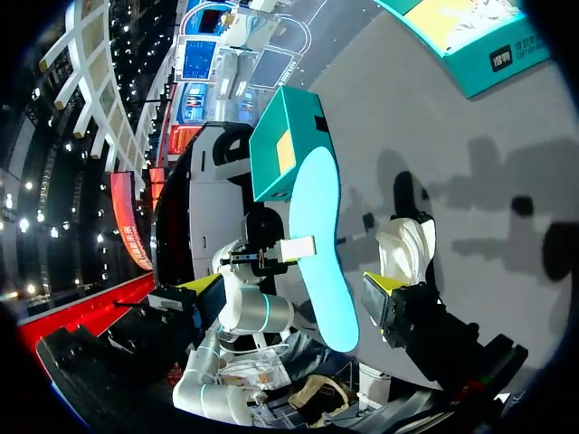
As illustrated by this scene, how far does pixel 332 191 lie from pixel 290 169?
30.0 centimetres

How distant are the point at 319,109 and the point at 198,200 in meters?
2.366

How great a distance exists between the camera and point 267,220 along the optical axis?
1.019 feet

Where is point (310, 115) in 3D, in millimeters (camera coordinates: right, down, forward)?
(52, -285, 538)

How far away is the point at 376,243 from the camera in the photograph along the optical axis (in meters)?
0.424

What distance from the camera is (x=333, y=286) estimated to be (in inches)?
7.35

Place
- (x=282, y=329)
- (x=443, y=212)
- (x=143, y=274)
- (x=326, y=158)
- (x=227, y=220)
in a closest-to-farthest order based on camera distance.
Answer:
(x=326, y=158) < (x=443, y=212) < (x=282, y=329) < (x=227, y=220) < (x=143, y=274)

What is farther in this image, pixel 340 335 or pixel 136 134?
pixel 136 134

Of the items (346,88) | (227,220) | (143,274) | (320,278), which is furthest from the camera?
(143,274)

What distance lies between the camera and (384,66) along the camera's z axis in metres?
0.335

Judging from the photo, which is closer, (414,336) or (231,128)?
(414,336)

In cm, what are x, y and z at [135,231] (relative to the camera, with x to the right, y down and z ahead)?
(-525.2, 78.1, 473.4)

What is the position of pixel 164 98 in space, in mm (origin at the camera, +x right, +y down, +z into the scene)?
(-5293, -4509, 5552)

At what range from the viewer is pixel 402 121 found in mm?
334

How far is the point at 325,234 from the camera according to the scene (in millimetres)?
199

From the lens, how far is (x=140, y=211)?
4935 mm

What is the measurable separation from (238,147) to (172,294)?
318.2cm

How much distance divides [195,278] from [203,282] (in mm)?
2613

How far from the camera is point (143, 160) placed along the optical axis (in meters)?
5.268

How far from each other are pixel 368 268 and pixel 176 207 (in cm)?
265.7

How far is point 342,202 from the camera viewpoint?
0.529 m

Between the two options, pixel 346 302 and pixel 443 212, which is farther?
pixel 443 212

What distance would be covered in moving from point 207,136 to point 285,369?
3217 millimetres
